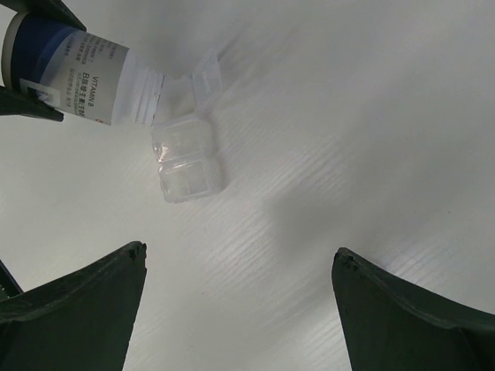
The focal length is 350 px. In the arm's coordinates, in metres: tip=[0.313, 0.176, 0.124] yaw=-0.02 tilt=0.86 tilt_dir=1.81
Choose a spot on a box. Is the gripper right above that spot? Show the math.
Box: at (187, 162)
Spot straight below the gripper: (283, 229)
Error right in the picture: about -0.073 m
Error up in the picture: about 0.049 m
Picture right, in the arm's axes = (cos(yaw), sin(yaw)) = (cos(-0.02), sin(-0.02)) = (1.000, -0.020)
Picture up, in the arm's axes = (-sin(yaw), cos(yaw)) = (0.020, 1.000)
Move = error right * picture right + error up * picture up = -0.073 * (1.000, -0.020) + 0.049 * (0.020, 1.000) = (-0.072, 0.050) m
Goal = tip + move = (0.313, 0.176) + (-0.072, 0.050) = (0.241, 0.226) m
Distance to move = sqrt((-0.072)^2 + 0.050^2) = 0.088 m
Lined up (within 0.02 m)? 0.088 >= 0.02, so no
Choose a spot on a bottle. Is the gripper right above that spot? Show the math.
Bottle: at (75, 62)
Spot straight below the gripper: (283, 229)
Error right in the picture: about -0.104 m
Error up in the picture: about 0.100 m
Picture right, in the arm's axes = (cos(yaw), sin(yaw)) = (cos(-0.02), sin(-0.02)) = (1.000, -0.020)
Picture up, in the arm's axes = (-sin(yaw), cos(yaw)) = (0.020, 1.000)
Move = error right * picture right + error up * picture up = -0.104 * (1.000, -0.020) + 0.100 * (0.020, 1.000) = (-0.102, 0.102) m
Goal = tip + move = (0.313, 0.176) + (-0.102, 0.102) = (0.211, 0.278) m
Distance to move = sqrt((-0.102)^2 + 0.102^2) = 0.144 m
Lined up (within 0.02 m)? 0.144 >= 0.02, so no
